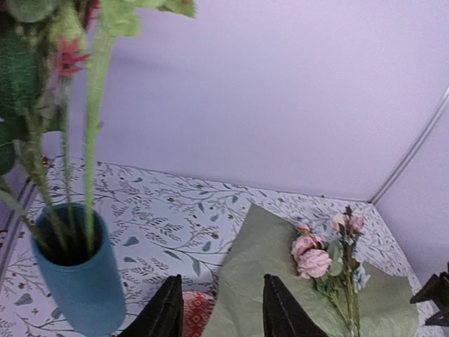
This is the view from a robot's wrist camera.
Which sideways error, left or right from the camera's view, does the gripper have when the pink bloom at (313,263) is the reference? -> left
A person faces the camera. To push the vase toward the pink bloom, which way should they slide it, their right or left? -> left
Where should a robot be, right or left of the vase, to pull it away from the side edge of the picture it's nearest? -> right
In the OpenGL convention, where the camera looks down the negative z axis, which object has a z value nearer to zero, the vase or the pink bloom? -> the vase
